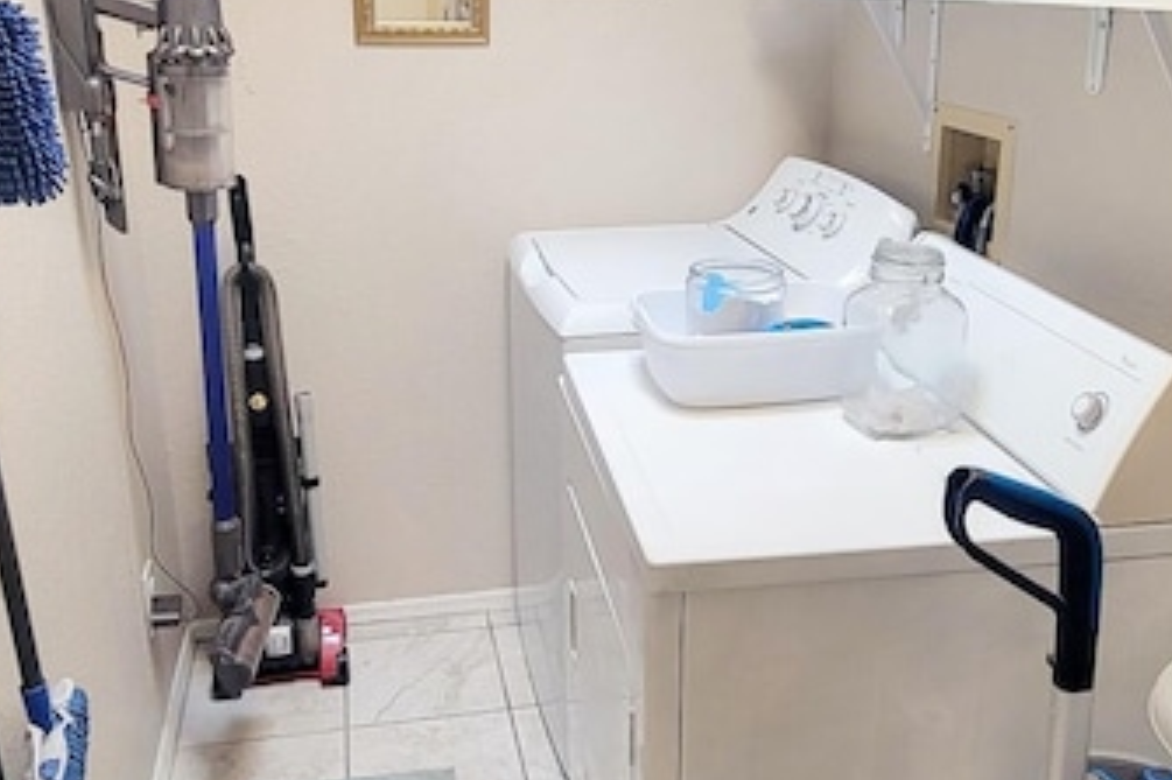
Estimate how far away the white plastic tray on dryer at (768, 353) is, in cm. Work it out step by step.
Endpoints: (638, 353), (870, 353)
Actual span ≈ 34.0 cm
Apparent span = 870 − 638 = 232 px
Focal length ≈ 1180 px
Distance = focal length × actual span ÷ apparent span = 1180 × 34.0 ÷ 232 = 172.9 cm
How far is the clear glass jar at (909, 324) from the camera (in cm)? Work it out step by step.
Endpoints: (910, 236), (909, 439)
Actual span ≈ 29.9 cm
Apparent span = √((910 − 909)² + (439 − 236)²) = 203 px
Distance = focal length × actual span ÷ apparent span = 1180 × 29.9 ÷ 203 = 173.8 cm
